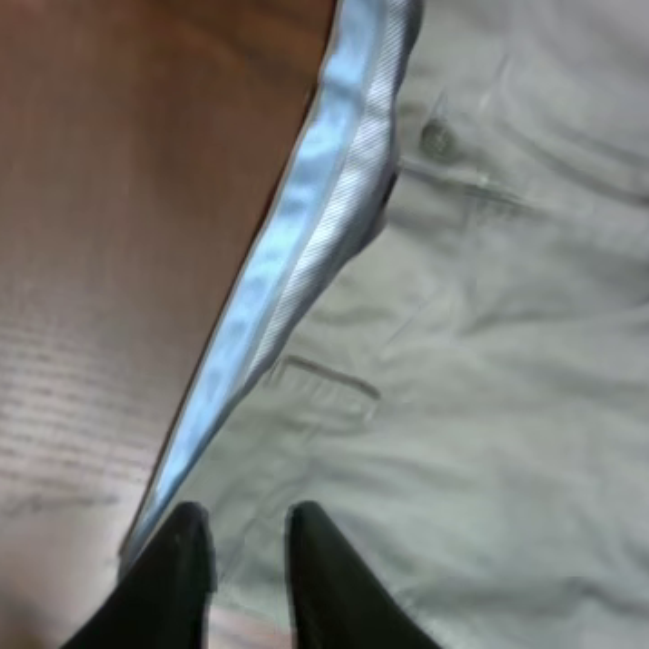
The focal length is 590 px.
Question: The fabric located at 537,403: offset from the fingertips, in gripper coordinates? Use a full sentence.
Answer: The TCP reaches the fabric located at 537,403 after a tool-frame translation of 13.6 cm right, 8.3 cm down and 16.2 cm forward.

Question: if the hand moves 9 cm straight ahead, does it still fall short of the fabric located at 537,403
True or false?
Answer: True

